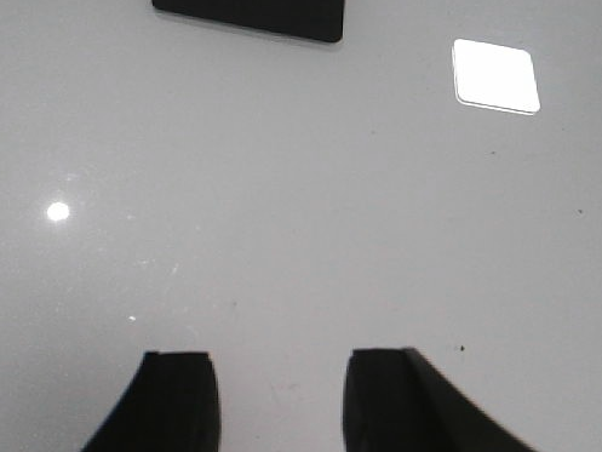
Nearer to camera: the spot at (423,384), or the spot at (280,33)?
the spot at (423,384)

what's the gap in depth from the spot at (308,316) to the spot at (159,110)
about 6.2 centimeters

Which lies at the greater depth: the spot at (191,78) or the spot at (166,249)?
the spot at (191,78)

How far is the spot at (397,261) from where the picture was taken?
about 41.7 centimeters

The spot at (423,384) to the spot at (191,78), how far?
about 41.1 centimeters

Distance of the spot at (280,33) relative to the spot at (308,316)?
about 25.6 centimeters

